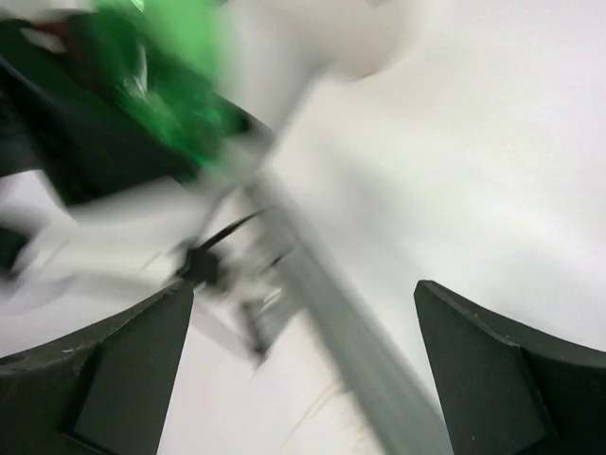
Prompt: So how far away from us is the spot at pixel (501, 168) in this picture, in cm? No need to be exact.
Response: The depth of the spot at pixel (501, 168) is 40 centimeters.

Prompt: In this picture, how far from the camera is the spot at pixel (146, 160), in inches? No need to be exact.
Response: Seen from the camera, the spot at pixel (146, 160) lies at a depth of 8 inches.

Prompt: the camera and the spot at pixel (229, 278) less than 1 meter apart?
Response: yes

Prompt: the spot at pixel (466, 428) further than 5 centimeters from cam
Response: yes

